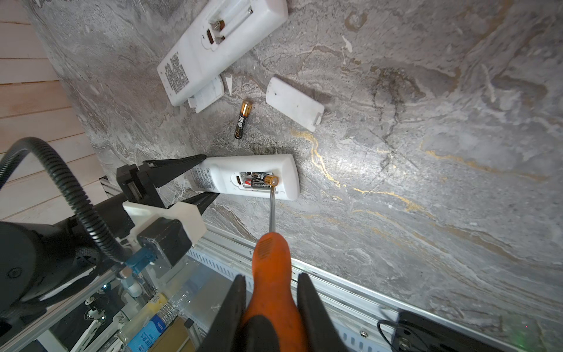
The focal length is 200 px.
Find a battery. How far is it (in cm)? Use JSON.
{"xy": [247, 105], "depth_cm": 20.9}
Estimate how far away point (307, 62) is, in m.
0.168
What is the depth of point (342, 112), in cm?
16.9
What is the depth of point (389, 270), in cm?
20.7
